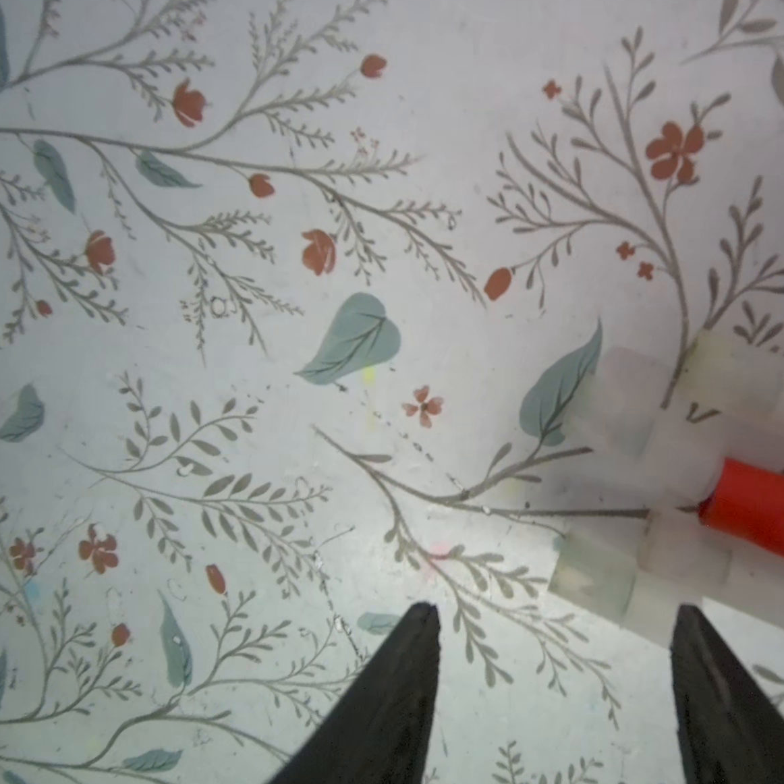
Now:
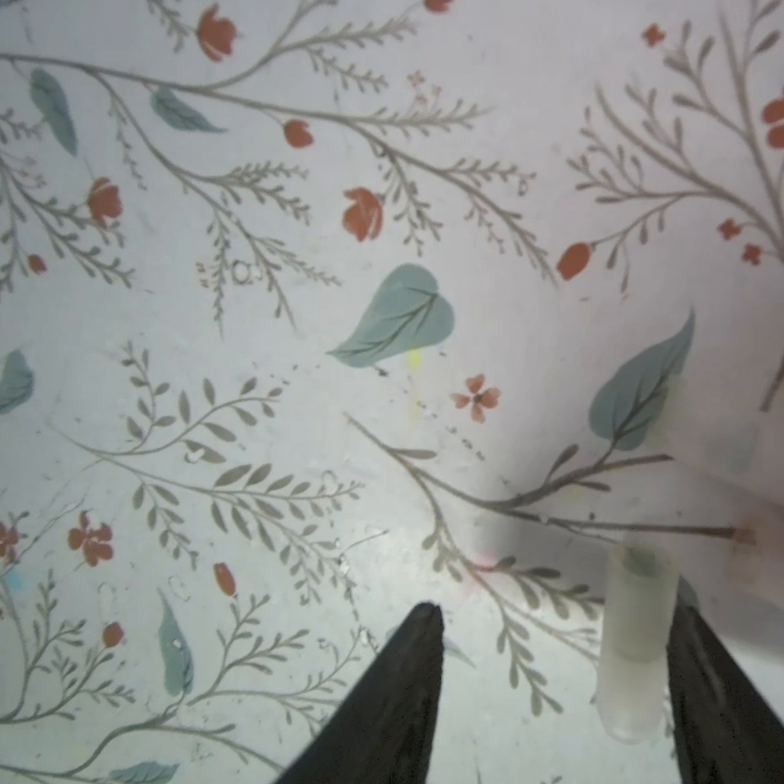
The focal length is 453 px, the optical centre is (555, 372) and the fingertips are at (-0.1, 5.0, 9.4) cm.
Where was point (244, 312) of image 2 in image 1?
[222, 341]
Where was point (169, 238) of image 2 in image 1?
[155, 280]
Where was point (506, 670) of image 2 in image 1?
[462, 647]
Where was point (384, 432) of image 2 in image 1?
[346, 441]
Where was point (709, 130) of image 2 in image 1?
[603, 167]
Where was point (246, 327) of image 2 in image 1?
[225, 354]
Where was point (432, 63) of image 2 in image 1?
[370, 121]
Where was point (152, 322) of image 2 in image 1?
[145, 354]
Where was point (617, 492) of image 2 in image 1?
[547, 483]
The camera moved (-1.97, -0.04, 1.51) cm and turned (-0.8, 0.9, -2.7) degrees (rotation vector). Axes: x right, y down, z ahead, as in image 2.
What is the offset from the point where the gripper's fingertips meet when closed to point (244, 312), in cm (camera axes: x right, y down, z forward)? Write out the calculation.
Match in image 1: (222, 341)
Lens distortion: small
Without the rotation = (222, 341) rotated by (0.8, -0.9, 2.7) degrees = (212, 318)
Shift in x = 212 − 244 = -32 px
Pixels from centre = 212 − 555 = -343 px
Depth = (focal length × move right − pixels from centre × move ahead) ÷ shift = (453 × (-1.97) − (-343) × 1.51) ÷ (-32) = (-892.41 − (-517.93)) ÷ (-32) = -374.48 ÷ (-32) = 11.7 cm
Right of the camera = (x − centre x) × depth ÷ focal length = (244 − 555) × 11.7 ÷ 453 = -8.0 cm
Down from the camera = (y − centre y) × depth ÷ focal length = (312 − 372) × 11.7 ÷ 453 = -1.5 cm
From the fingertips = (right, down, depth) − fingertips = (-8.0, -1.5, 11.7) − (-0.1, 5.0, 9.4) = (-7.9, -6.5, 2.3) cm
Between the fingers? no
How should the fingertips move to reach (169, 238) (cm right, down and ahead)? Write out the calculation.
Match in image 1: (155, 280)
Lens distortion: small
Without the rotation = (155, 280) rotated by (0.8, -0.9, 2.7) degrees = (146, 253)
Shift in x = 146 − 169 = -23 px
Pixels from centre = 146 − 555 = -409 px
Depth = (focal length × move right − pixels from centre × move ahead) ÷ shift = (453 × (-1.97) − (-409) × 1.51) ÷ (-23) = (-892.41 − (-617.59)) ÷ (-23) = -274.82 ÷ (-23) = 11.9 cm
Right of the camera ≈ -10.2 cm
Down from the camera ≈ -3.3 cm
From the fingertips = (right, down, depth) − fingertips = (-10.2, -3.3, 11.9) − (-0.1, 5.0, 9.4) = (-10.1, -8.3, 2.5) cm
Between the fingers? no
